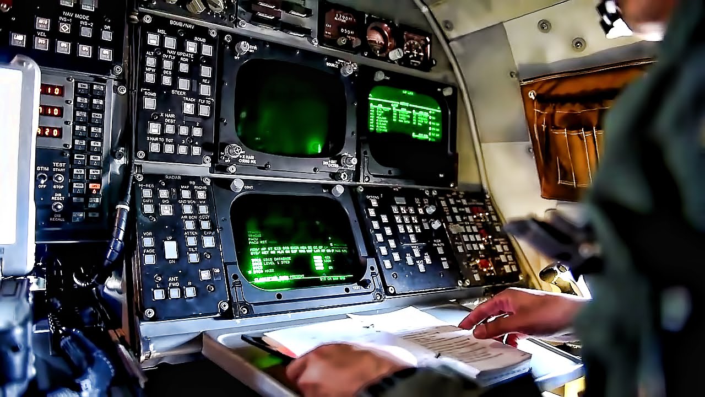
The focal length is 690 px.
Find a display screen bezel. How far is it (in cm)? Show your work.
Pixel: (307, 293)
Endpoints: (213, 196), (380, 299)
Span in pixels = sqrt((380 - 213)^2 + (299 - 196)^2) = 196 px
Physical span: about 31.7 cm
Distance from the camera = focal length * physical span / span in pixels = 690 * 31.7 / 196 = 111.6 cm
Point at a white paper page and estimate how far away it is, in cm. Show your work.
Pixel: (445, 339)
Endpoints: (348, 315), (529, 359)
Span in pixels = sqrt((529 - 348)^2 + (359 - 315)^2) = 186 px
Physical span: about 25.0 cm
Distance from the camera = focal length * physical span / span in pixels = 690 * 25.0 / 186 = 92.7 cm
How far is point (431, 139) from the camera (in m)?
1.437
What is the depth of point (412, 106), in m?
1.411
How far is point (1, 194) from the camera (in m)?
0.874
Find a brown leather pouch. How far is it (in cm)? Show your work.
Pixel: (573, 123)
Endpoints: (544, 197), (594, 68)
Span in pixels = sqrt((594 - 544)^2 + (197 - 68)^2) = 138 px
Physical span: about 25.6 cm
Distance from the camera = focal length * physical span / span in pixels = 690 * 25.6 / 138 = 128.0 cm
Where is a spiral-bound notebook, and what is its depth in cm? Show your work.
Pixel: (412, 343)
Endpoints: (266, 333), (529, 360)
Span in pixels = sqrt((529 - 266)^2 + (360 - 333)^2) = 264 px
Physical span: about 34.7 cm
Distance from the camera = focal length * physical span / span in pixels = 690 * 34.7 / 264 = 90.7 cm
